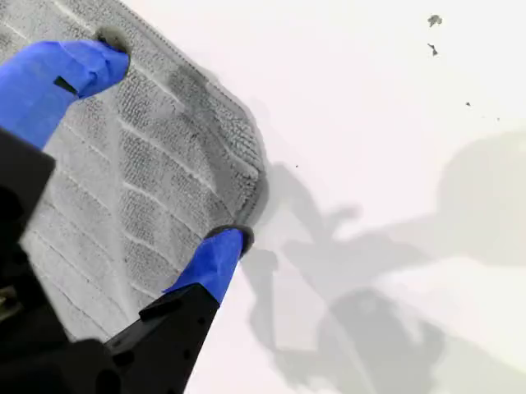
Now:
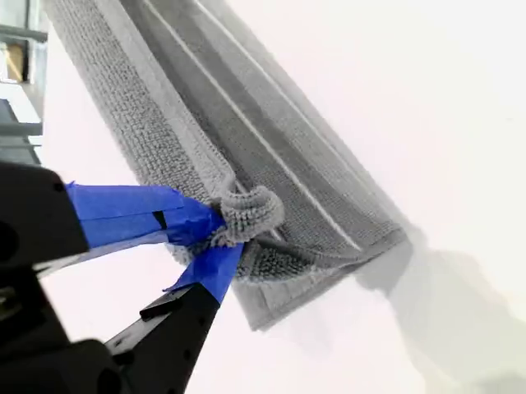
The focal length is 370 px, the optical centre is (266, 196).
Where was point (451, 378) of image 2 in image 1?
out of view
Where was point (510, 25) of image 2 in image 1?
[324, 90]
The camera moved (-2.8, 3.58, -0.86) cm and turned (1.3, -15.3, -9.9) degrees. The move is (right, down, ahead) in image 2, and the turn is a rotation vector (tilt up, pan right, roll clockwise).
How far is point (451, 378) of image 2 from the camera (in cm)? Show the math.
In image 1: out of view, so can't triangulate
Estimated depth ~ 17.4 cm
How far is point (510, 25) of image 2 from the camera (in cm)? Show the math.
In image 1: (324, 90)
Lens distortion: small
Corrected for the turn = (324, 90) rotated by (-1.3, 15.3, 9.9) degrees = (450, 111)
Parallax in y = 111 - 25 = 86 px
Pixels from centre = 111 - 196 = -85 px
Depth = (focal length * move down - pixels from centre * move ahead) / parallax = (370 * 3.58 - (-85) * (-0.86)) / 86 = (1324.6 - 73.1) / 86 = 1251.5 / 86 = 14.6 cm
